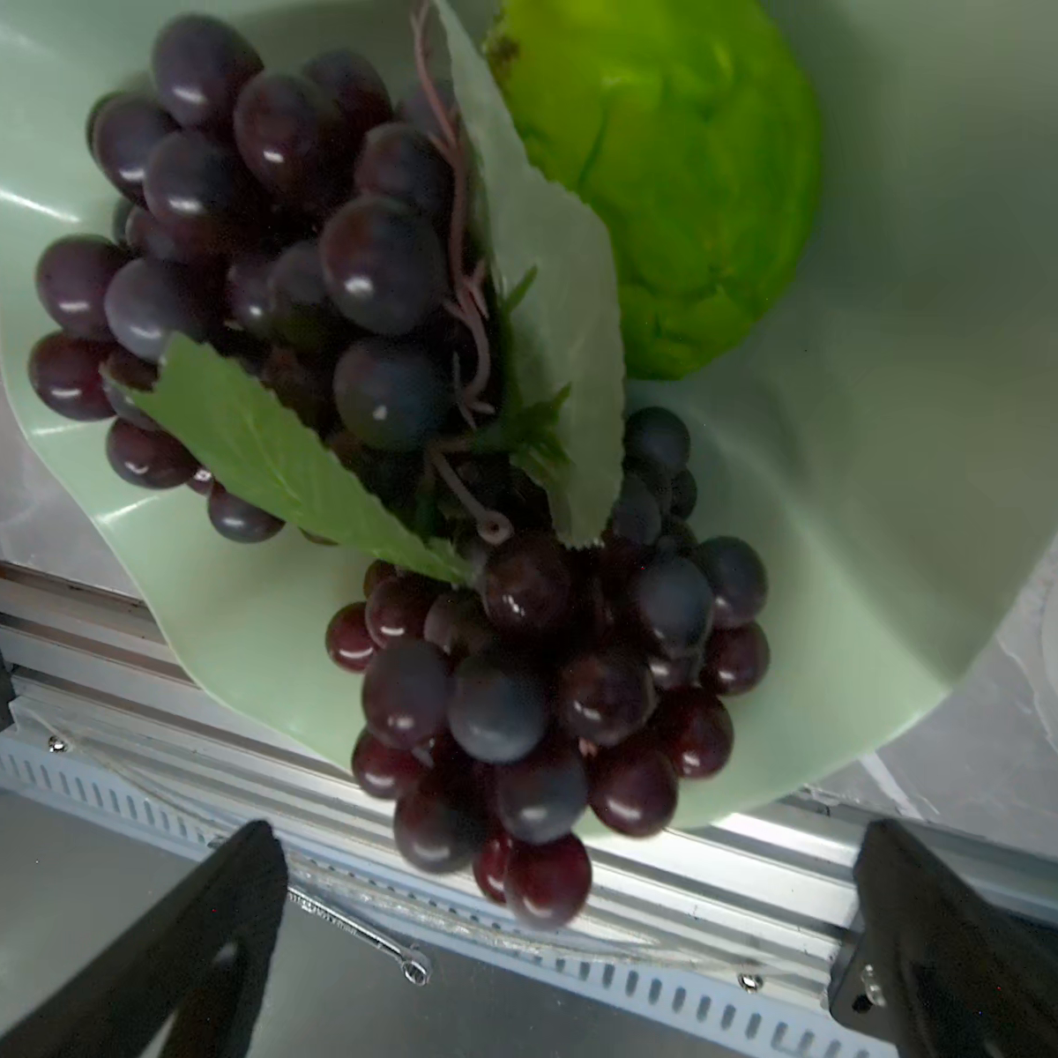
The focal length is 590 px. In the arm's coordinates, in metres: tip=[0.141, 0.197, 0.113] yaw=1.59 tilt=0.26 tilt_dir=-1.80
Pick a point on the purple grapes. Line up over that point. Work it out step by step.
Purple grapes: at (502, 677)
Going straight down, the gripper lands at: (607, 776)
Offset right in the image ≈ -0.018 m
Offset up in the image ≈ 0.021 m
Image right, in the arm's axes = (cos(yaw), sin(yaw)) = (cos(1.59), sin(1.59)) = (-0.019, 1.000)
Image up, in the arm's axes = (-sin(yaw), cos(yaw)) = (-1.000, -0.019)
Move = offset right · image right + offset up · image up = -0.018 · (-0.019, 1.000) + 0.021 · (-1.000, -0.019) = (-0.021, -0.018) m
Goal = tip + move = (0.141, 0.197) + (-0.021, -0.018) = (0.120, 0.179) m
Distance to move = √((-0.021)² + (-0.018)²) = 0.028 m
Lined up to begin with (within 0.02 m)? 0.028 ≥ 0.02, so no
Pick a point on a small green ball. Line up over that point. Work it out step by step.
Small green ball: at (676, 175)
Going straight down, the gripper lands at: (607, 776)
Offset right in the image ≈ 0.004 m
Offset up in the image ≈ 0.093 m
Image right, in the arm's axes = (cos(yaw), sin(yaw)) = (cos(1.59), sin(1.59)) = (-0.019, 1.000)
Image up, in the arm's axes = (-sin(yaw), cos(yaw)) = (-1.000, -0.019)
Move = offset right · image right + offset up · image up = 0.004 · (-0.019, 1.000) + 0.093 · (-1.000, -0.019) = (-0.093, 0.002) m
Goal = tip + move = (0.141, 0.197) + (-0.093, 0.002) = (0.048, 0.199) m
Distance to move = √((-0.093)² + 0.002²) = 0.093 m
Lined up to begin with (within 0.02 m)? 0.093 ≥ 0.02, so no
